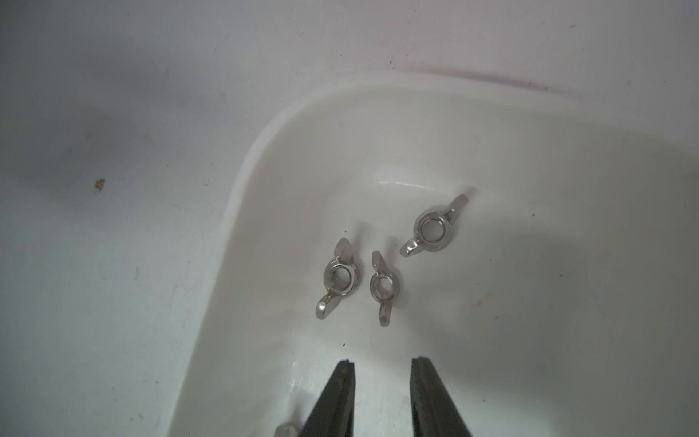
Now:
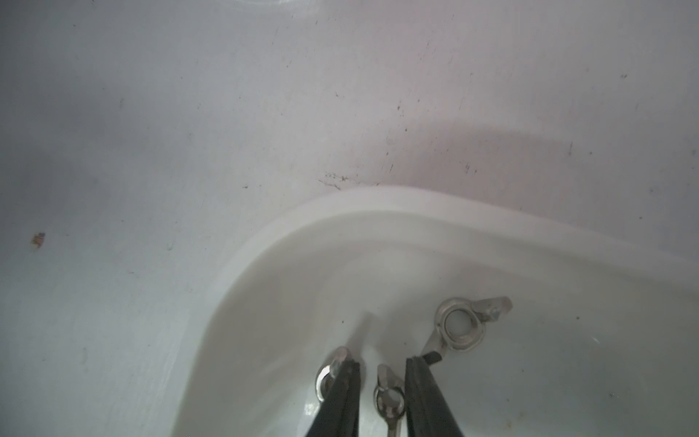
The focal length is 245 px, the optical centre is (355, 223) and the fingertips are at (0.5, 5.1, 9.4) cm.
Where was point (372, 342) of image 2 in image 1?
[368, 246]
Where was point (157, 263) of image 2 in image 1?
[195, 197]
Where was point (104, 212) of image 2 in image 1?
[152, 159]
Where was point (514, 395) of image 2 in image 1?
[482, 279]
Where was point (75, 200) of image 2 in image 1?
[130, 150]
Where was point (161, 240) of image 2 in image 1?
[198, 178]
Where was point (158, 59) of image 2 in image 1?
[195, 36]
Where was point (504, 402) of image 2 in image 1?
[474, 286]
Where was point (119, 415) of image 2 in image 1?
[165, 317]
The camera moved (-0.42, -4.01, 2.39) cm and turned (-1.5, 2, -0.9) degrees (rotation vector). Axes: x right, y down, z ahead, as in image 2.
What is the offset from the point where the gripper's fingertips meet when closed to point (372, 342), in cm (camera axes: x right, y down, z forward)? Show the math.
Same point in image 1: (368, 246)
Lens distortion: small
Without the rotation = (368, 246) rotated by (1.5, -2, 0.9) degrees = (359, 240)
Disparity in y = 240 - 342 = -102 px
Pixels from centre = 240 - 223 = 17 px
Depth = (focal length * move down - pixels from centre * move ahead) / disparity = (245 * (-4.01) - 17 * 2.39) / (-102) = (-982.45 - 40.63) / (-102) = -1023.08 / (-102) = 10.0 cm
Right of the camera ≈ 0.7 cm
Down from the camera ≈ 4.5 cm
From the fingertips = (right, down, depth) - fingertips = (0.7, 4.5, 10.0) - (0.5, 5.1, 9.4) = (0.2, -0.6, 0.6) cm
Between the fingers? maybe
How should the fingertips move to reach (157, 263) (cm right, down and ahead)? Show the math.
Same point in image 1: (195, 197)
Lens distortion: small
Without the rotation = (195, 197) rotated by (1.5, -2, 0.9) degrees = (182, 187)
Disparity in y = 187 - 263 = -76 px
Pixels from centre = 187 - 223 = -36 px
Depth = (focal length * move down - pixels from centre * move ahead) / disparity = (245 * (-4.01) - (-36) * 2.39) / (-76) = (-982.45 - (-86.04)) / (-76) = -896.41 / (-76) = 11.8 cm
Right of the camera = (x - centre x) * depth / focal length = (157 - 355) * 11.8 / 245 = -9.5 cm
Down from the camera = (y - centre y) * depth / focal length = (263 - 223) * 11.8 / 245 = 1.9 cm
From the fingertips = (right, down, depth) - fingertips = (-9.5, 1.9, 11.8) - (0.5, 5.1, 9.4) = (-10.0, -3.2, 2.4) cm
Between the fingers? no
